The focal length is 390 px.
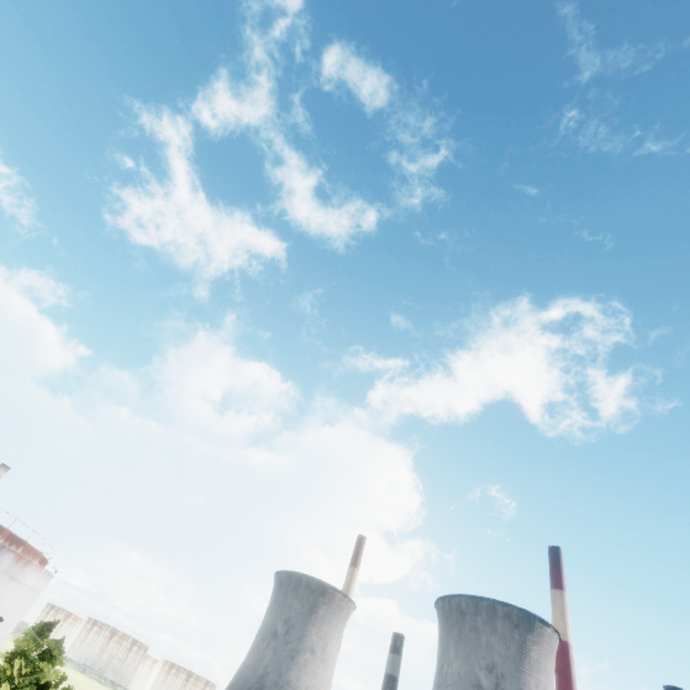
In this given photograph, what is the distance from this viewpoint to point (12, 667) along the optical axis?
938 inches

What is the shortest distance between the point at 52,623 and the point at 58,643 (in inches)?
54.4

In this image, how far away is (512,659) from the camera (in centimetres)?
7320

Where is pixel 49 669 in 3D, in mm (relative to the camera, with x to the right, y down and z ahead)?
(-18993, 20809, 23967)

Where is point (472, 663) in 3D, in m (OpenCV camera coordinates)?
(23.31, 59.36, 73.86)

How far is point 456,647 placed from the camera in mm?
77515

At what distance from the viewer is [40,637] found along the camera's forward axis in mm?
25258

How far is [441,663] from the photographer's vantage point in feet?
258

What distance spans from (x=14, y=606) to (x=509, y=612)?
84.4 meters

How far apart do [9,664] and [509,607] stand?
82.3m

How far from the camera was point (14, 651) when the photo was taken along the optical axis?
24.0m

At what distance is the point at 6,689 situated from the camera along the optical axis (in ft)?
72.3

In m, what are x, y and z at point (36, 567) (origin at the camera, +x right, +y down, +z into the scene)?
(-47.11, 33.78, 57.01)

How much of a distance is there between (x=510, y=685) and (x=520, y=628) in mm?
9533

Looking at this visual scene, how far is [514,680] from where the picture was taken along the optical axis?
71003mm

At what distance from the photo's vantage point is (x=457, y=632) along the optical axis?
79210mm
